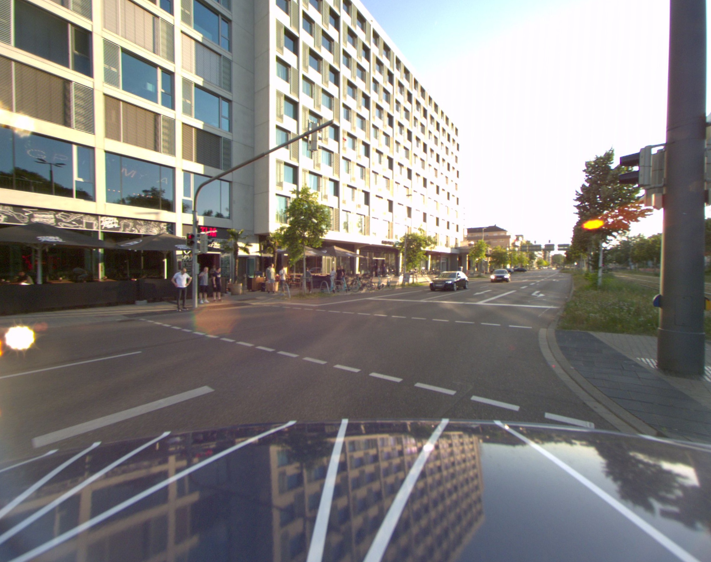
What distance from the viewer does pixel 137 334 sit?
820cm

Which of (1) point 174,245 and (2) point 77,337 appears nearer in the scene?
(2) point 77,337

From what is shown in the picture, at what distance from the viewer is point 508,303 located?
553 inches

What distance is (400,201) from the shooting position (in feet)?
134

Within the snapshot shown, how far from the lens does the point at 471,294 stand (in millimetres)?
18904

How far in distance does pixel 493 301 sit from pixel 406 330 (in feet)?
28.7

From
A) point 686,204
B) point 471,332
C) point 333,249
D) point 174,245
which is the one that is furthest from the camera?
point 333,249

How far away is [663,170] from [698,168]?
60cm

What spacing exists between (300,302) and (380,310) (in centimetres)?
566

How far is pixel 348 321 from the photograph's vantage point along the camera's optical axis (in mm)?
9605

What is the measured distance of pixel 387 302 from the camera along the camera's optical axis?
1541 cm

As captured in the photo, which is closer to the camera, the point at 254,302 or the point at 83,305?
the point at 83,305

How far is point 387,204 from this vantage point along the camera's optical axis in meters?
38.1

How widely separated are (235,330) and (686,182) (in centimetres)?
953

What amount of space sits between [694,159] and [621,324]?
180 inches

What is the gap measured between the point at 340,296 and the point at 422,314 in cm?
889

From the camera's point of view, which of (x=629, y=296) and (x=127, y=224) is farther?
(x=127, y=224)

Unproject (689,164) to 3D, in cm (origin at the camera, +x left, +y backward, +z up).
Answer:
(-443, -404, 155)

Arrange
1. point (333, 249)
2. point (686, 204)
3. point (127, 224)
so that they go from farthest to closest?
point (333, 249), point (127, 224), point (686, 204)

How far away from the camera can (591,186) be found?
17.4 m

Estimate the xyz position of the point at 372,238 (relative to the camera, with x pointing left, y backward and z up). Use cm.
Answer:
(-196, -3535, 513)

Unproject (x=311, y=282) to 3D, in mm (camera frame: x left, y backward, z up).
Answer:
(2708, -18079, -59)

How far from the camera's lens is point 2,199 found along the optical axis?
1313 cm
